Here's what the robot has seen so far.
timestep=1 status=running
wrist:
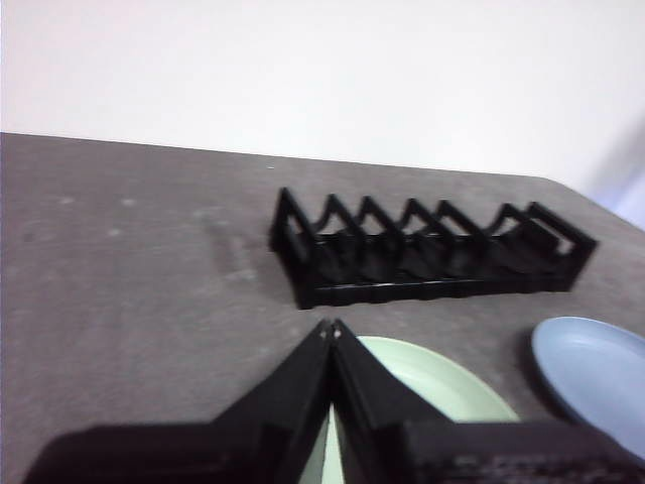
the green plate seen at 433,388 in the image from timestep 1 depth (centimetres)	39
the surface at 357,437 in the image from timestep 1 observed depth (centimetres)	9
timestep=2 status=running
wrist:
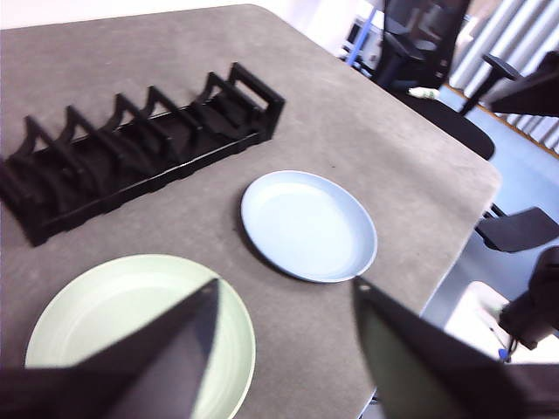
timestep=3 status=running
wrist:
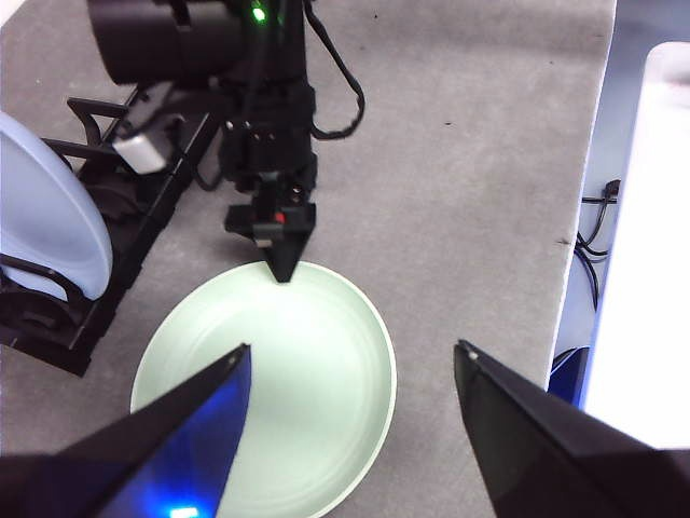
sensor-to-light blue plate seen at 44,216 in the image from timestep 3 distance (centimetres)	40
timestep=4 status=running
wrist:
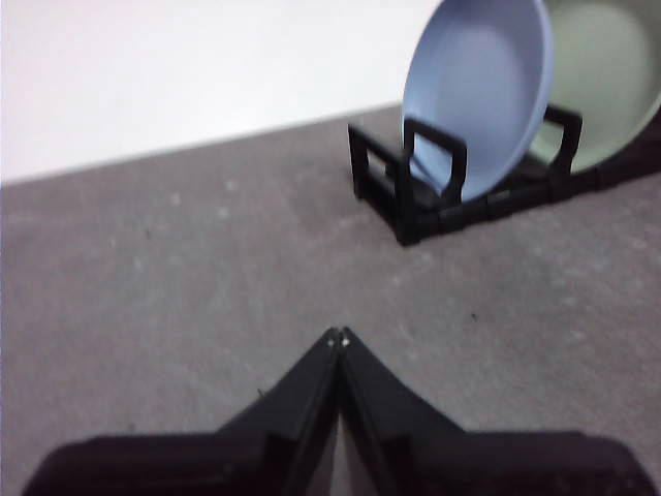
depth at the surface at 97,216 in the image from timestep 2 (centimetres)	48
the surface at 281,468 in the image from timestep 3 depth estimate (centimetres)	36
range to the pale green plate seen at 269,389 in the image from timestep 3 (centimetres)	39
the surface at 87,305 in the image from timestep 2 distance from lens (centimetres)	39
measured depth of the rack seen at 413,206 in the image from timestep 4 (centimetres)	39
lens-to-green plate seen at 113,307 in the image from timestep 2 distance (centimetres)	41
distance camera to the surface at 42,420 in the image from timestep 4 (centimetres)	28
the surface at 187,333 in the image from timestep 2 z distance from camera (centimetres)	10
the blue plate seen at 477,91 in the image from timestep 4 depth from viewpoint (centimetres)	43
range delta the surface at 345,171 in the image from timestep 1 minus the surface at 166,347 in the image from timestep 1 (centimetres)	46
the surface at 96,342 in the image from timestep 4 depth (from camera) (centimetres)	34
